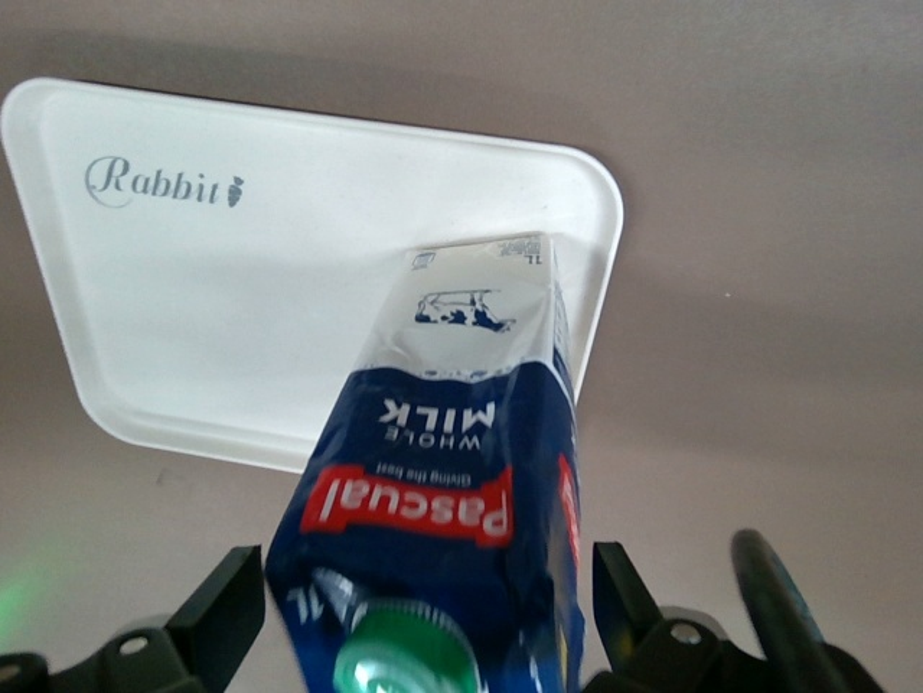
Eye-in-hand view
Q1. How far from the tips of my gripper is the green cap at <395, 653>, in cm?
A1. 5.0 cm

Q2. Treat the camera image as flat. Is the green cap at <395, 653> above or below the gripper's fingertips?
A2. below

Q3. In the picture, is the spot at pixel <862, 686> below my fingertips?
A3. yes

